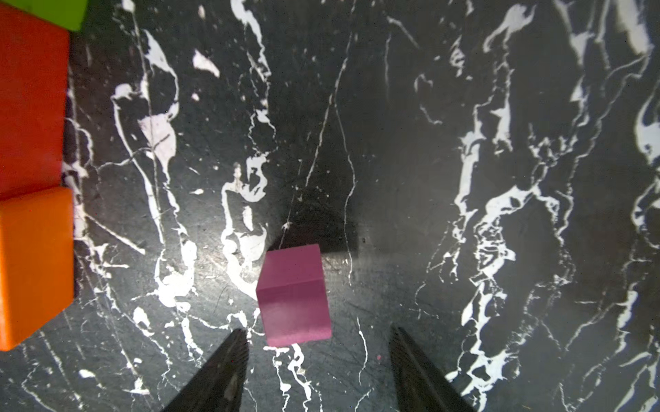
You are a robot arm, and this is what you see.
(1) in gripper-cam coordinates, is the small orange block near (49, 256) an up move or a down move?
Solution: Up, as the camera sees it.
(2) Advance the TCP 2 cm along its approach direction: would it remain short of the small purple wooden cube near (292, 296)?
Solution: No.
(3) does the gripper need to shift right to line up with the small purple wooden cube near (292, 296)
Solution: No.
